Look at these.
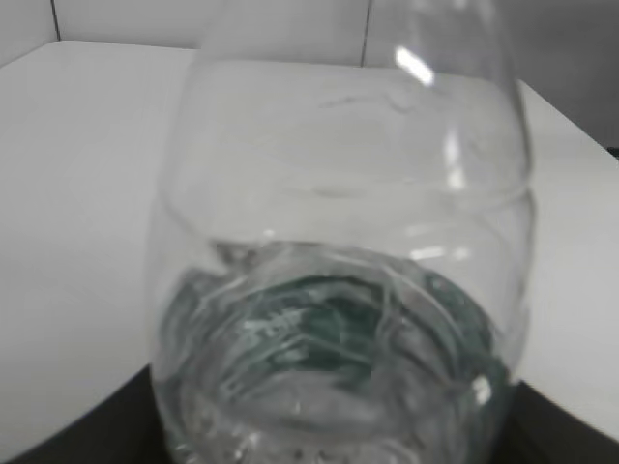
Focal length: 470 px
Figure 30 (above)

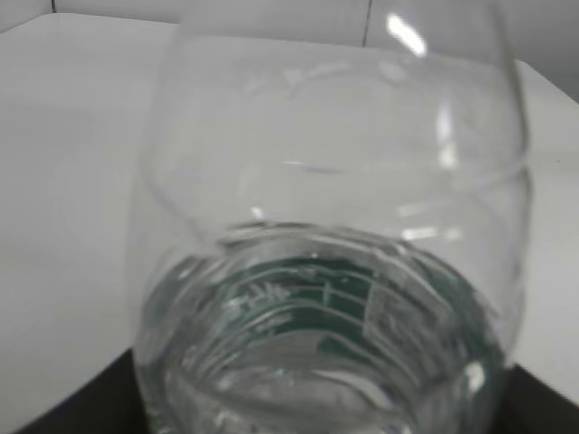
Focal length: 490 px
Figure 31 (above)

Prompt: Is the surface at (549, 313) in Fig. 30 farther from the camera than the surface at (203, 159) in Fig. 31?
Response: No

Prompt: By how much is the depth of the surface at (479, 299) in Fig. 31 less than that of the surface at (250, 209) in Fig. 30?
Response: 7.4 cm

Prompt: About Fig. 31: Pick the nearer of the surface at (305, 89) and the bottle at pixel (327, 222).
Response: The bottle at pixel (327, 222)

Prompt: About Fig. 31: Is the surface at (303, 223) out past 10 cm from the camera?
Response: Yes

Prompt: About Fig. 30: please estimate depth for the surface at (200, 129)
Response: 41.9 cm

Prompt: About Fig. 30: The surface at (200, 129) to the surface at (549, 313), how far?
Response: 30.6 cm

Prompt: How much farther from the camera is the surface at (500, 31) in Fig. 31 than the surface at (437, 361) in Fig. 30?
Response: 50.2 cm

